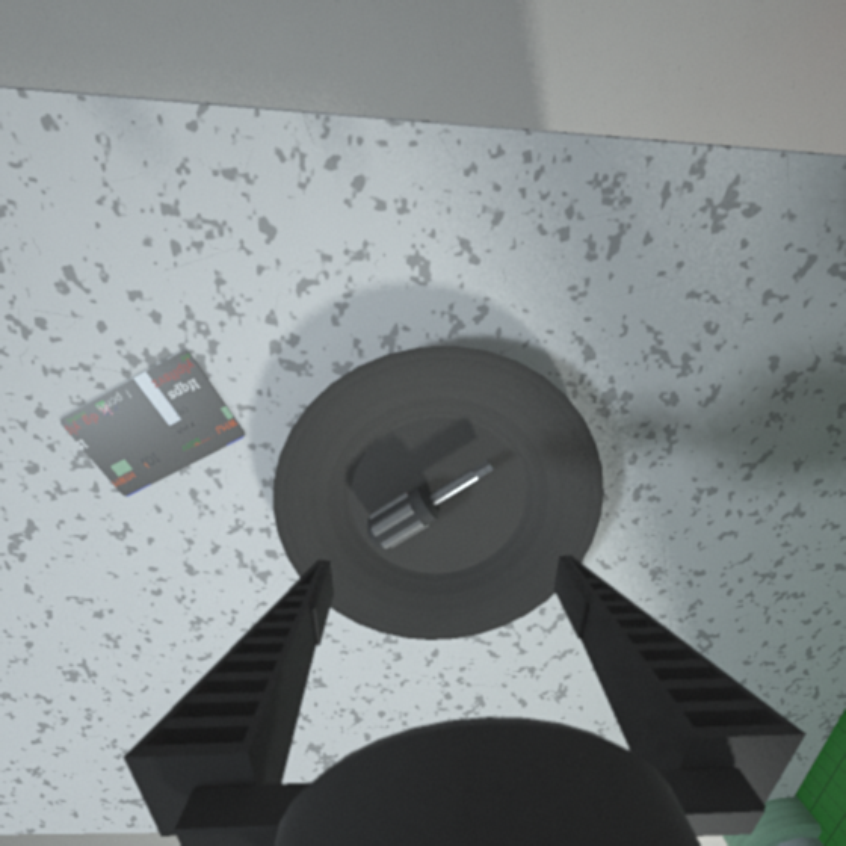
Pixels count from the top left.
the screwdriver @ (x=416, y=509) distance along gripper axis: 2.6 inches.
TCP lateral offset to the card @ (x=154, y=425): 6.1 inches to the left.
estimated depth of the card @ (x=154, y=425): 7.4 inches.
pixel (x=240, y=585) lateral side vs the fingertips: Left.
lateral correction for pixel (x=387, y=402): Left.
pixel (x=387, y=402) approach depth from fingertips: 3.3 inches.
